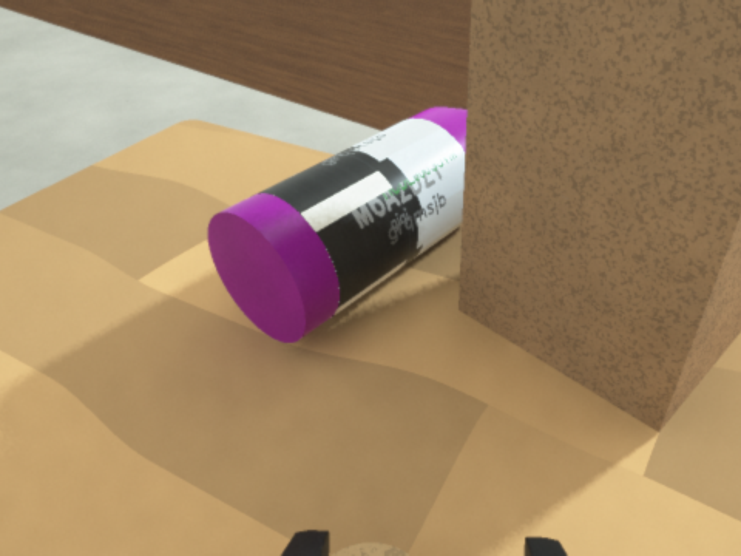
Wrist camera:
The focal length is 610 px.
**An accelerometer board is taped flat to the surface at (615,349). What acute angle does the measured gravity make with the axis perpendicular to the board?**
90°

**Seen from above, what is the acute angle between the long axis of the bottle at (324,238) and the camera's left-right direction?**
47°

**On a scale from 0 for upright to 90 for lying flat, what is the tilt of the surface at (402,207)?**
30°

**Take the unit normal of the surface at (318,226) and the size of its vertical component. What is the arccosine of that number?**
39°

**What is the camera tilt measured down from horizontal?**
38°

